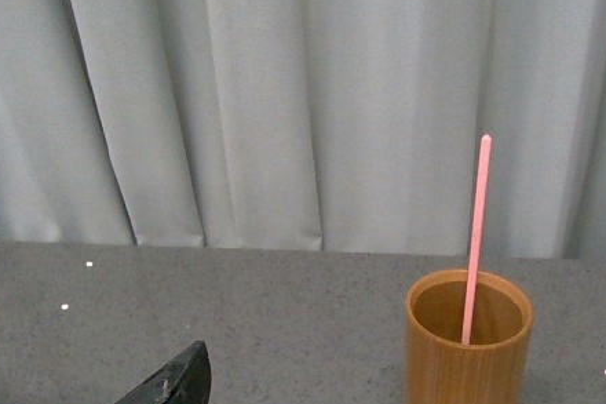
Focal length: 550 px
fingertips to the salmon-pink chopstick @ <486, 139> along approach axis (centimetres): 28.2
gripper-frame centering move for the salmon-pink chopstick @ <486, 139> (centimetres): right: 6.5, down: 6.4
